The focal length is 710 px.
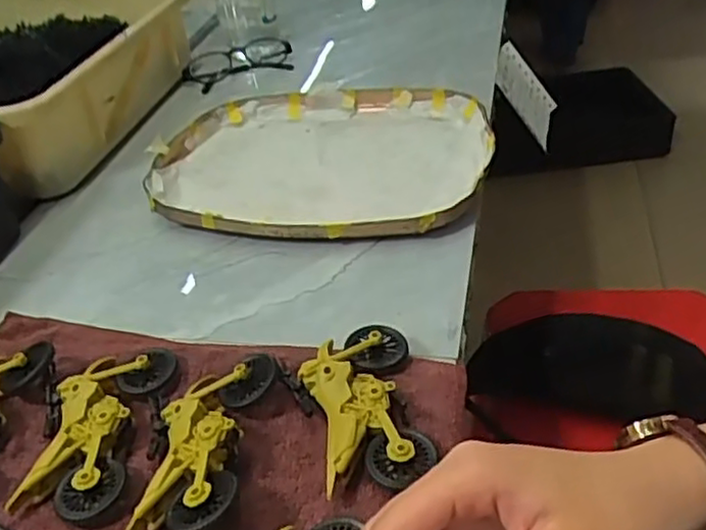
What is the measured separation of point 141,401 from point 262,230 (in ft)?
0.570

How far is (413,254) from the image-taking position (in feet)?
1.751

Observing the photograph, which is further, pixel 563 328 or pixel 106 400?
pixel 563 328

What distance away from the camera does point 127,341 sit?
0.471m

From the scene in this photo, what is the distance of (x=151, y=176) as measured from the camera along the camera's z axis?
2.007ft

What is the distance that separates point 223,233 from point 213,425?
224mm

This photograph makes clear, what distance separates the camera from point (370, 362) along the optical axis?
41.8cm

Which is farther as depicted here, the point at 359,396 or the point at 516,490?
the point at 359,396

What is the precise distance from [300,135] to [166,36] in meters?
0.190

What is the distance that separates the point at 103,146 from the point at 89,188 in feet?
0.169

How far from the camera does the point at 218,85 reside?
809 millimetres

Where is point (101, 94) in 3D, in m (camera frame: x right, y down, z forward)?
(-0.235, -0.159, 0.659)

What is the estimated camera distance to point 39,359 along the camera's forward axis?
0.434 meters

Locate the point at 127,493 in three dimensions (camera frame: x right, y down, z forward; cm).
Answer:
(-11.9, 12.1, 37.2)

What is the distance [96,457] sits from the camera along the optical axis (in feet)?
1.235

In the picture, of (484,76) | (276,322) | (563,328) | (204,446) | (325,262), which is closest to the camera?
(204,446)

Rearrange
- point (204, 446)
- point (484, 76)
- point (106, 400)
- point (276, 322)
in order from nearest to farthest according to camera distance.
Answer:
1. point (204, 446)
2. point (106, 400)
3. point (276, 322)
4. point (484, 76)

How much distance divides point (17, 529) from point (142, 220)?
296 millimetres

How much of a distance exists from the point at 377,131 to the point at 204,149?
0.541 ft

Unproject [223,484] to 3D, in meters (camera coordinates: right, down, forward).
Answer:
(-0.063, 0.107, 0.343)

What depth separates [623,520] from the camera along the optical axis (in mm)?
245

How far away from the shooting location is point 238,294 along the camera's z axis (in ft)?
1.685

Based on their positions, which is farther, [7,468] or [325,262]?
[325,262]
